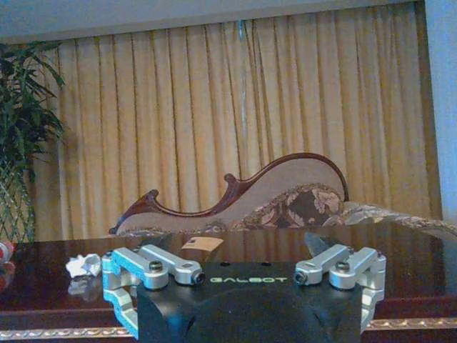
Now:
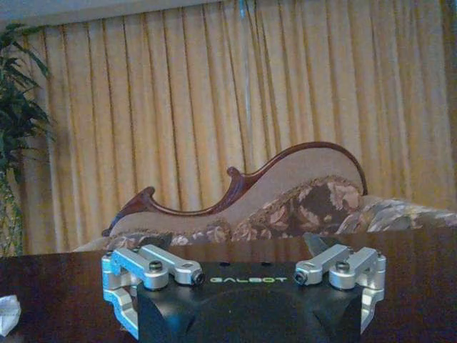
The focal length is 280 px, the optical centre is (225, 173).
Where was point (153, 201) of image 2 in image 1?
[156, 202]
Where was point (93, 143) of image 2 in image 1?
[100, 149]
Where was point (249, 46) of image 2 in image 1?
[246, 64]
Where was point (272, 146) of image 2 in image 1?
[265, 156]
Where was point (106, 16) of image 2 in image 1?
[116, 33]
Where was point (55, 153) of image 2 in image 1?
[64, 156]
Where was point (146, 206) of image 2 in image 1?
[150, 207]
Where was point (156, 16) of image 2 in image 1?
[162, 33]
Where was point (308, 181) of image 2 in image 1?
[296, 188]
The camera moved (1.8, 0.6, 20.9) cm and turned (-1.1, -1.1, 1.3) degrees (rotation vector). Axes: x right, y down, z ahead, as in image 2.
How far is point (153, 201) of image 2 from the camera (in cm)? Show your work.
In image 1: (156, 202)
Lens distortion: small
Without the rotation = (156, 202) rotated by (1.1, 1.1, -1.3) degrees = (162, 198)
Parallax in x = 162 - 153 = 9 px, too small to triangulate
Estimated depth ≈ 181.9 cm
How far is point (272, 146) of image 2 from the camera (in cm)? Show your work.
In image 1: (265, 156)
Lens distortion: small
Without the rotation = (265, 156) rotated by (1.1, 1.1, -1.3) degrees = (270, 150)
Parallax in y = 150 - 146 = 4 px, too small to triangulate
Estimated depth ≈ 226.2 cm
